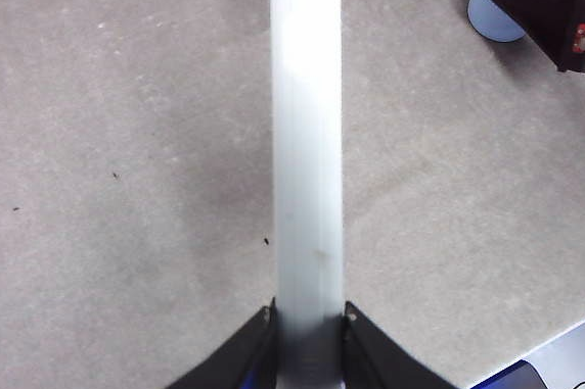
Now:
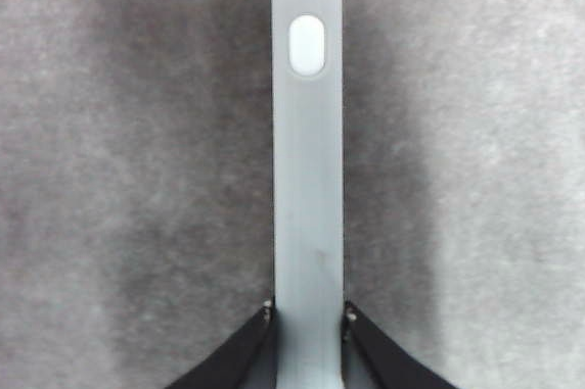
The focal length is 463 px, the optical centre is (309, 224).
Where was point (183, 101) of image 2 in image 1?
[246, 96]
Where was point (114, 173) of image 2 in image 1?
[230, 126]
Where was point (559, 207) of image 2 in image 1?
[398, 90]
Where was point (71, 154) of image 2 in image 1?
[214, 124]
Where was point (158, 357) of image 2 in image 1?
[266, 181]
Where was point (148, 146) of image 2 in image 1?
[239, 114]
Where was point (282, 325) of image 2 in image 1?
moved
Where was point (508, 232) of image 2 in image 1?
[381, 104]
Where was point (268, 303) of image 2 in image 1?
on the gripper
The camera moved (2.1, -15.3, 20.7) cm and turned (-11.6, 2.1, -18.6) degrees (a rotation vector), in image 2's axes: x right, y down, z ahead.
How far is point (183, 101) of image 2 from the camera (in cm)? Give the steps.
Match in image 1: (246, 96)
Lens distortion: small
Corrected for the turn = (246, 96) rotated by (11.6, -2.1, 18.6) degrees = (287, -30)
Parallax in y = -30 − 101 = -131 px
Pixels from centre = -30 − 224 = -254 px
Depth = (focal length × move down − pixels from centre × move ahead) ÷ parallax = (463 × (-15.3) − (-254) × 20.7) ÷ (-131) = (-7083.9 − (-5257.8)) ÷ (-131) = -1826.1 ÷ (-131) = 13.9 cm
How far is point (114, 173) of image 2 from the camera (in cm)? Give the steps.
Match in image 1: (230, 126)
Lens distortion: small
Corrected for the turn = (230, 126) rotated by (11.6, -2.1, 18.6) degrees = (260, -2)
Parallax in y = -2 − 173 = -175 px
Pixels from centre = -2 − 224 = -226 px
Depth = (focal length × move down − pixels from centre × move ahead) ÷ parallax = (463 × (-15.3) − (-226) × 20.7) ÷ (-175) = (-7083.9 − (-4678.2)) ÷ (-175) = -2405.7 ÷ (-175) = 13.7 cm
